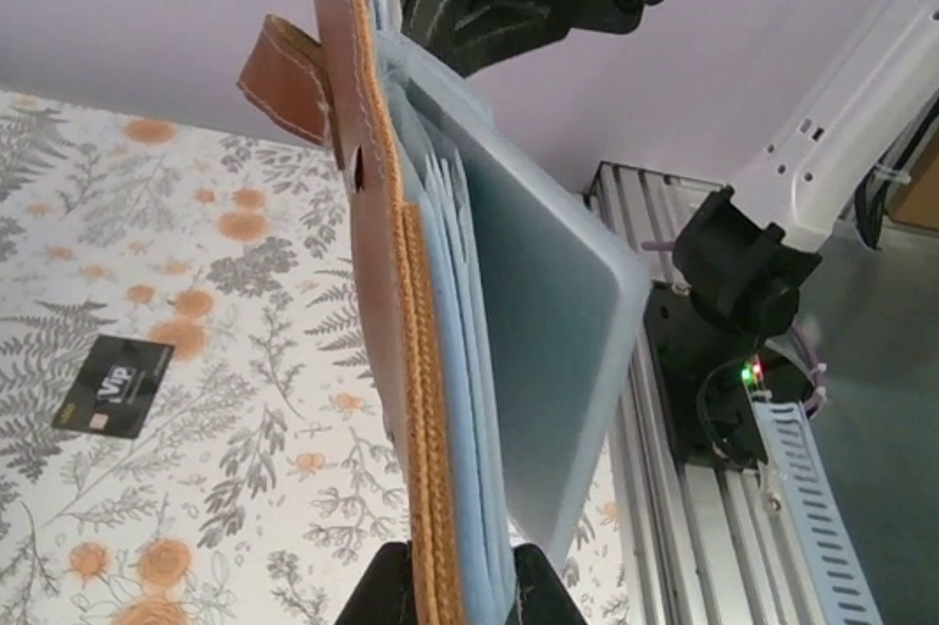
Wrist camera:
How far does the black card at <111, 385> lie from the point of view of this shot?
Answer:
Approx. 20 in
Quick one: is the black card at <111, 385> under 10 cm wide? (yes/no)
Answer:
Yes
